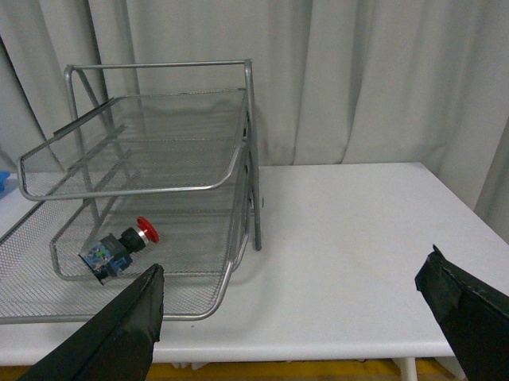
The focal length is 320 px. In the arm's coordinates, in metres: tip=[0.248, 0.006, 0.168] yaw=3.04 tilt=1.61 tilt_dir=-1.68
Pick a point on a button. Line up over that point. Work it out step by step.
Button: at (119, 248)
Where the gripper would land: below the picture
Gap right in the picture: about -0.159 m
Gap up in the picture: about 0.199 m
Picture right, in the arm's axes = (cos(yaw), sin(yaw)) = (cos(3.04), sin(3.04)) = (-0.995, 0.101)
Picture up, in the arm's axes = (-sin(yaw), cos(yaw)) = (-0.101, -0.995)
Move = gap right * picture right + gap up * picture up = -0.159 * (-0.995, 0.101) + 0.199 * (-0.101, -0.995) = (0.138, -0.214) m
Goal = tip + move = (0.248, 0.006) + (0.138, -0.214) = (0.386, -0.208) m
Length of the move = sqrt(0.138^2 + (-0.214)^2) = 0.255 m
Lined up to begin with (within 0.02 m)? 0.255 >= 0.02, so no
